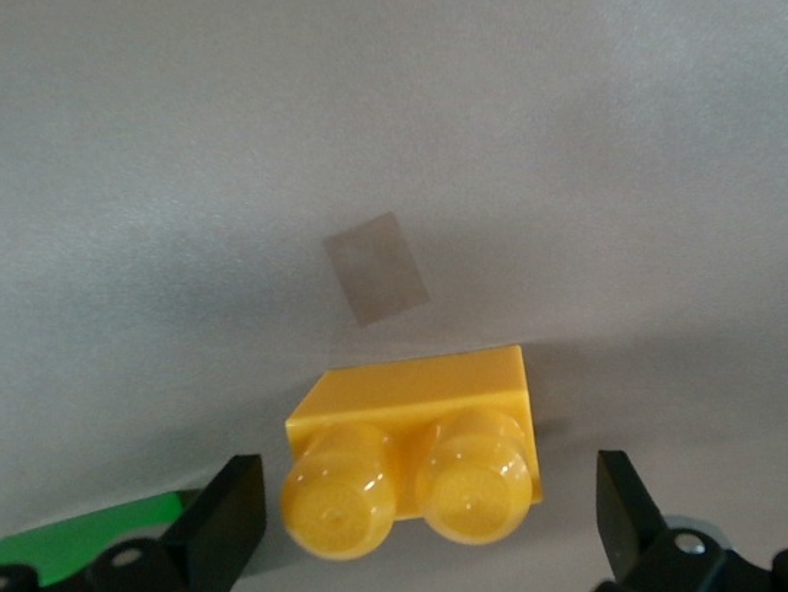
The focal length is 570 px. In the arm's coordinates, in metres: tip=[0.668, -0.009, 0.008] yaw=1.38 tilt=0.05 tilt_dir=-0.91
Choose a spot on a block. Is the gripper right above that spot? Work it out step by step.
Block: at (413, 456)
Going straight down, the gripper lands at: (432, 463)
Gap right in the picture ≈ -0.002 m
Gap up in the picture ≈ 0.014 m
Picture right, in the arm's axes = (cos(yaw), sin(yaw)) = (cos(1.38), sin(1.38)) = (0.190, 0.982)
Picture up, in the arm's axes = (-sin(yaw), cos(yaw)) = (-0.982, 0.190)
Move = gap right × picture right + gap up × picture up = -0.002 × (0.190, 0.982) + 0.014 × (-0.982, 0.190) = (-0.014, 0.001) m
Goal = tip + move = (0.668, -0.009) + (-0.014, 0.001) = (0.654, -0.008) m
Length of the move = √((-0.014)² + 0.001²) = 0.014 m
Lined up (within 0.02 m)? 0.014 < 0.02, so yes
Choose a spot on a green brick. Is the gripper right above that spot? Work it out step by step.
Green brick: at (86, 536)
Going straight down, the gripper lands at: (432, 463)
Gap right in the picture ≈ -0.109 m
Gap up in the picture ≈ -0.026 m
Picture right, in the arm's axes = (cos(yaw), sin(yaw)) = (cos(1.38), sin(1.38)) = (0.190, 0.982)
Picture up, in the arm's axes = (-sin(yaw), cos(yaw)) = (-0.982, 0.190)
Move = gap right × picture right + gap up × picture up = -0.109 × (0.190, 0.982) + (-0.026) × (-0.982, 0.190) = (0.005, -0.112) m
Goal = tip + move = (0.668, -0.009) + (0.005, -0.112) = (0.673, -0.121) m
Length of the move = √(0.005² + (-0.112)²) = 0.112 m
Lined up (within 0.02 m)? 0.112 ≥ 0.02, so no
